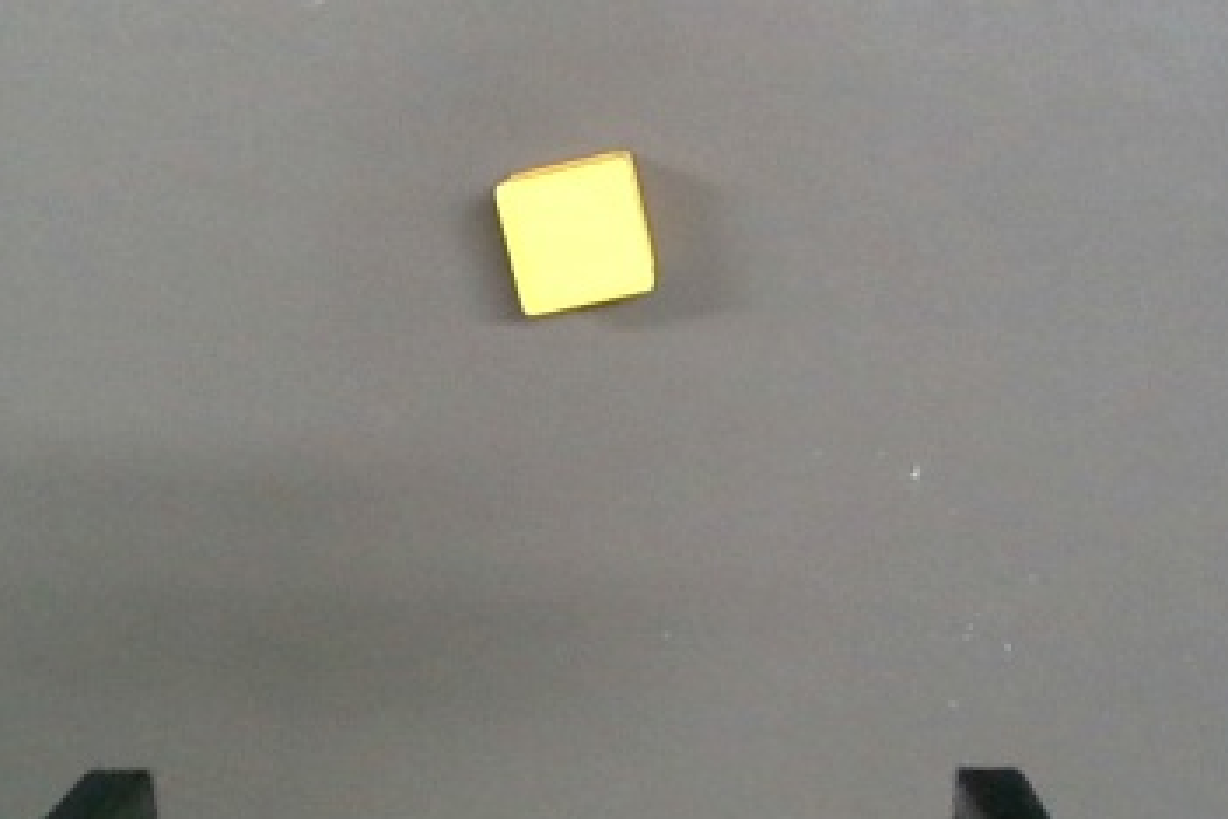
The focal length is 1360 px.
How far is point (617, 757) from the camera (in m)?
0.595
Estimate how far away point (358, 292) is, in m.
0.559
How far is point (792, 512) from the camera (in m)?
0.572
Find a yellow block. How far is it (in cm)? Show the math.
Location: (575, 218)
Opposite edges: (562, 166), (592, 303)
Apparent span = sqrt((592 - 562)**2 + (303 - 166)**2) = 140 px
Actual span ~ 5.1 cm
Distance from the camera = focal length * actual span / apparent span = 1360 * 5.1 / 140 = 49.5 cm
